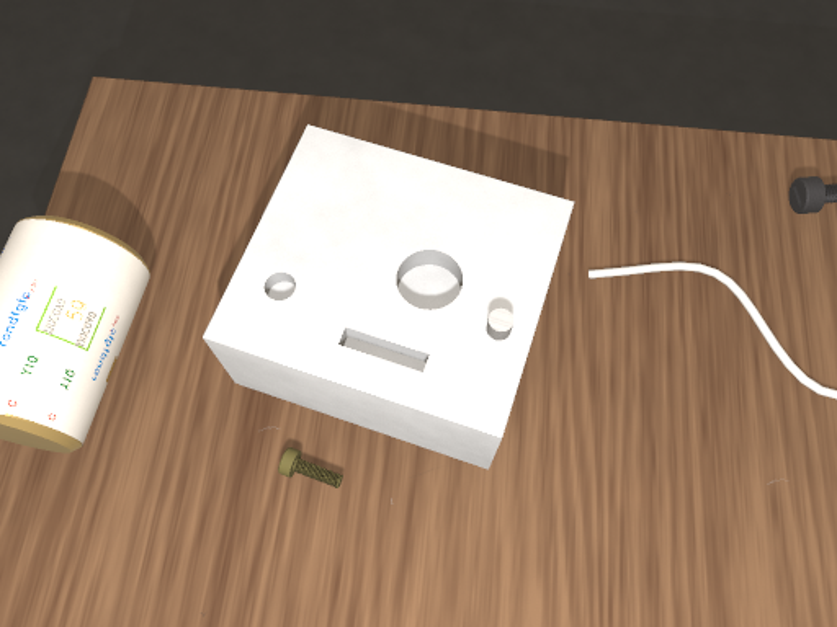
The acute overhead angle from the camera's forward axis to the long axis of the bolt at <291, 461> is 69°.
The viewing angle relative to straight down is 23°.
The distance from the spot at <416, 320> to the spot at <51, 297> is 183 mm.
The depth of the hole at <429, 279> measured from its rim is 17 mm.
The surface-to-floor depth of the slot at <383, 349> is 13 mm.
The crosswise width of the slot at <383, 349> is 10 mm.
